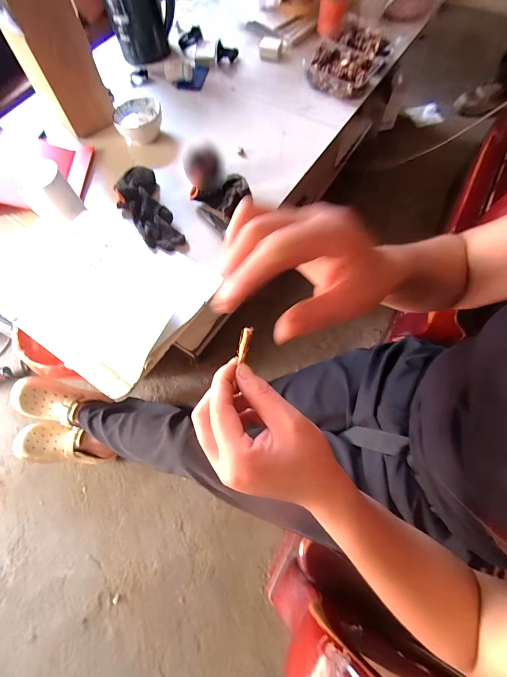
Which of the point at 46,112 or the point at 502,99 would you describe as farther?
the point at 502,99

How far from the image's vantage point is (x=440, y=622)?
0.24 meters

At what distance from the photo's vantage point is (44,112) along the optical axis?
2.444 feet

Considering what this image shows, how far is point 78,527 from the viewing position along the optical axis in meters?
0.79

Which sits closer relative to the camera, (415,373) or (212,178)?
(415,373)

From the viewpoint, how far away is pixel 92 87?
0.67 metres

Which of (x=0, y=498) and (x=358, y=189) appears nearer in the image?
(x=0, y=498)

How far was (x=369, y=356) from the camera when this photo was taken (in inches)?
20.84

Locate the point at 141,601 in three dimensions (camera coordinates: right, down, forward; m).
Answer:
(-0.290, 0.683, 0.738)

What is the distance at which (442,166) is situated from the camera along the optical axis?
1.86m

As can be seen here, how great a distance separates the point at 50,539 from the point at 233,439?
3.042 ft

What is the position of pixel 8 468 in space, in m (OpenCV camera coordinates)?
(-0.721, 0.383, 0.835)

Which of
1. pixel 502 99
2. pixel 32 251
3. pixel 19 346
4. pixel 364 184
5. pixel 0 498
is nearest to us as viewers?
pixel 32 251

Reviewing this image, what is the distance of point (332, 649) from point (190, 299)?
52.5 cm

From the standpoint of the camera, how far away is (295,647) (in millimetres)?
377

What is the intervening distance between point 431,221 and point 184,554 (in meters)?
2.58

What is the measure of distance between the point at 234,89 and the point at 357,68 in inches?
12.41

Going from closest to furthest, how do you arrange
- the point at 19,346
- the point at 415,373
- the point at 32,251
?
the point at 415,373 → the point at 32,251 → the point at 19,346

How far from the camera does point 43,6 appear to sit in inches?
21.24

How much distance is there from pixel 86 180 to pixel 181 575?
3.374ft

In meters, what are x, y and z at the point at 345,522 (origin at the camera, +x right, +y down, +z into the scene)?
(0.067, 0.136, 0.217)

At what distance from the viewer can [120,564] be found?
0.76 metres

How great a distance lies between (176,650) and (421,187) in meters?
2.57
